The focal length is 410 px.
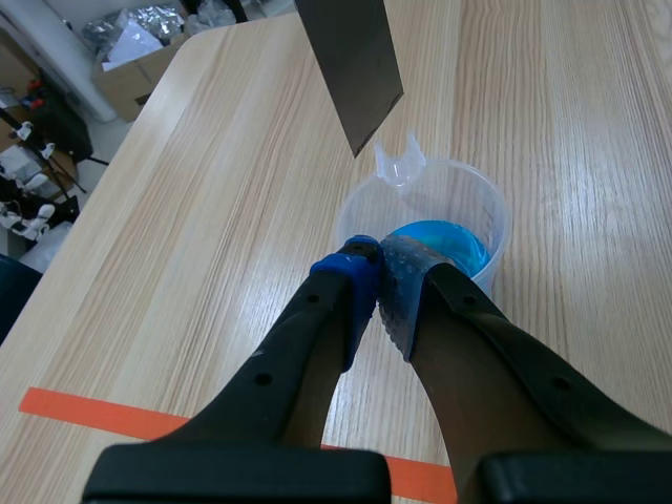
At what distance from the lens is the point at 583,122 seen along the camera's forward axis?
33.5cm

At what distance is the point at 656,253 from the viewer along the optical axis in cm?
26.4

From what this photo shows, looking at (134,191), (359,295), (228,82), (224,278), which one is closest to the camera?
(359,295)

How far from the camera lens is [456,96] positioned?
0.392 meters

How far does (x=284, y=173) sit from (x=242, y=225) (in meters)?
0.066

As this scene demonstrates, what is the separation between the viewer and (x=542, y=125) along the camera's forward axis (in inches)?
13.59

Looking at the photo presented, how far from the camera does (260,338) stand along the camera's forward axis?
1.021 ft

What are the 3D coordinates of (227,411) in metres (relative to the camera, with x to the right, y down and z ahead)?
(-0.017, 0.023, 0.062)

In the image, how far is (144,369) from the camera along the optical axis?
0.325 metres

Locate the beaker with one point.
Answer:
(462, 195)

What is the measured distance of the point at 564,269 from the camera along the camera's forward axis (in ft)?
0.903

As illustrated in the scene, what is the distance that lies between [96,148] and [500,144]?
83.45 inches

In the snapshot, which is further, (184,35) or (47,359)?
(184,35)

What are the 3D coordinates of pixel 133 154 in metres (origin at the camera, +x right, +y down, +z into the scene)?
(-0.247, -0.126, 0.492)

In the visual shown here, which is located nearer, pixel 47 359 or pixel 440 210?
pixel 440 210

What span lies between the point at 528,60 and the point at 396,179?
244 mm

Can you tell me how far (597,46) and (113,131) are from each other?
2150 mm

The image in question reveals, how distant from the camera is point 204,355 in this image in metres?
0.317

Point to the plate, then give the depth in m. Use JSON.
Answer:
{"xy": [351, 63], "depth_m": 0.128}
